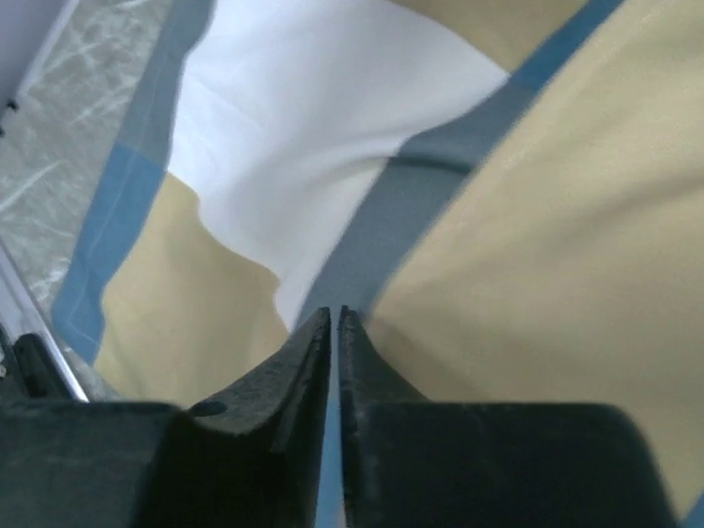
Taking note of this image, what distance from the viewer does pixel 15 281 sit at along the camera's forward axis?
40.0cm

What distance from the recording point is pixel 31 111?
37.4cm

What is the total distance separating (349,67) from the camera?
0.731 ft

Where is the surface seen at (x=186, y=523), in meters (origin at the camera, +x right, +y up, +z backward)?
(-0.013, -0.020, -0.037)

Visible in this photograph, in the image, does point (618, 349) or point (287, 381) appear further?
point (618, 349)

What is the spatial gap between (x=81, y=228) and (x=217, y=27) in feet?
0.62

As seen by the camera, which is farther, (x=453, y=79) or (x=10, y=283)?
(x=10, y=283)

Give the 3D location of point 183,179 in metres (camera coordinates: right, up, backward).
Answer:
(-0.103, 0.051, -0.296)

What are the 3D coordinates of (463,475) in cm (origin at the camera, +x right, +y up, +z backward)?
(0.7, -1.3, -3.1)

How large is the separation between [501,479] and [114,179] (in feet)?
1.18

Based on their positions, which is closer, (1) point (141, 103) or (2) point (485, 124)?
(2) point (485, 124)

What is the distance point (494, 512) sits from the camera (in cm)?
3.0

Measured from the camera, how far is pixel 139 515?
0.03 metres

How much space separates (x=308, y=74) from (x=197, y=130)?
0.09m

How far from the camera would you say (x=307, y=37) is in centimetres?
23.3

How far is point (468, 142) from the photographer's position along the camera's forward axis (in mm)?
192

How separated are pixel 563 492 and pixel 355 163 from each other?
20.3 centimetres

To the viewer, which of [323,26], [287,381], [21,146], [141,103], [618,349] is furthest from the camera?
[21,146]

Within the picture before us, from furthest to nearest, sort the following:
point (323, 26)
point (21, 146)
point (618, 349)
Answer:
point (21, 146) → point (323, 26) → point (618, 349)

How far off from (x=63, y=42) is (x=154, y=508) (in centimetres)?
41.8

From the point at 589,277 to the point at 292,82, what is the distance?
0.543 ft

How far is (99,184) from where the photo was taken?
0.35 metres

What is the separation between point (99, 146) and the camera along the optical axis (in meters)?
0.34
